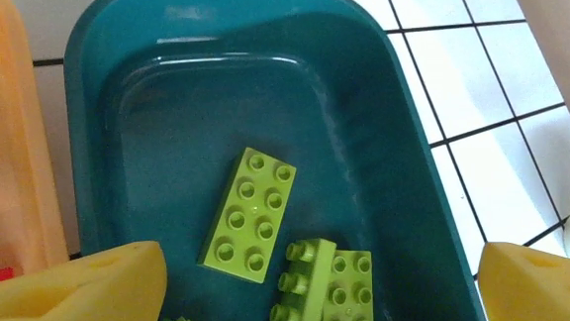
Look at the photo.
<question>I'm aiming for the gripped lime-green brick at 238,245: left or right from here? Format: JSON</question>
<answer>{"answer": "left"}</answer>
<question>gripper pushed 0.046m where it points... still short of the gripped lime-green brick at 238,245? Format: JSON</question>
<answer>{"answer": true}</answer>
